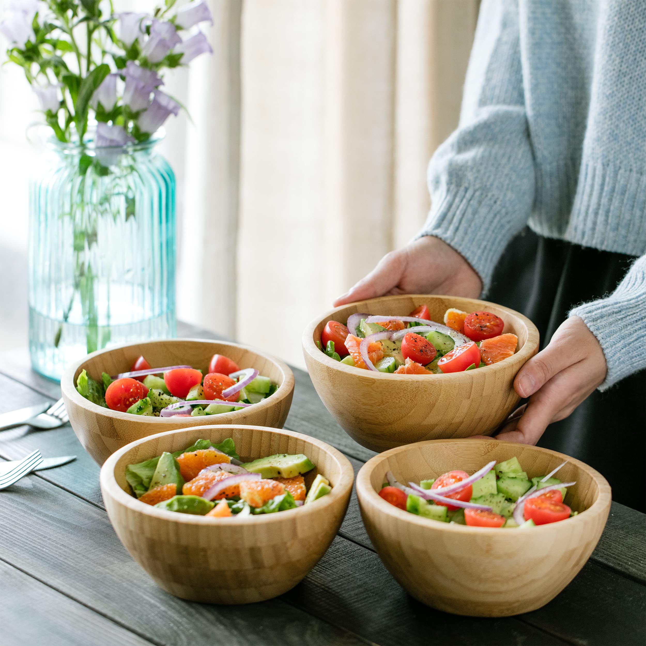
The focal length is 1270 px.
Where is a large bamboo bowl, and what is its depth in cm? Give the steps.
Pixel: (481, 550)
Edge pixels: (364, 518), (597, 542)
Span in pixels = sqrt((597 - 364)**2 + (542 - 518)**2) = 234 px
True span ~ 15.1 cm
Distance from the camera = focal length * true span / span in pixels = 1270 * 15.1 / 234 = 82.0 cm
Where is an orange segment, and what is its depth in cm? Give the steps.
Pixel: (199, 462)
Edge pixels: (179, 468), (227, 455)
Span in pixels = sqrt((227 - 179)**2 + (468 - 455)**2) = 50 px
True span ~ 3.4 cm
Distance from the camera = focal length * true span / span in pixels = 1270 * 3.4 / 50 = 86.4 cm
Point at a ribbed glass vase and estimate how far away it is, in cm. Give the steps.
Pixel: (100, 250)
Edge pixels: (59, 378), (114, 147)
Span in pixels = sqrt((114 - 59)**2 + (378 - 147)**2) = 237 px
True span ~ 22.8 cm
Distance from the camera = focal length * true span / span in pixels = 1270 * 22.8 / 237 = 122.2 cm
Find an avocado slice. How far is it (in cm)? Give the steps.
Pixel: (280, 466)
Edge pixels: (243, 466), (314, 464)
Span in pixels = sqrt((314 - 243)**2 + (466 - 464)**2) = 71 px
True span ~ 4.9 cm
Distance from the camera = focal length * true span / span in pixels = 1270 * 4.9 / 71 = 87.6 cm
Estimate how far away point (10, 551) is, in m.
0.91
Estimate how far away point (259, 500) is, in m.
0.83
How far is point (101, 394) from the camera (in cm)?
102.5
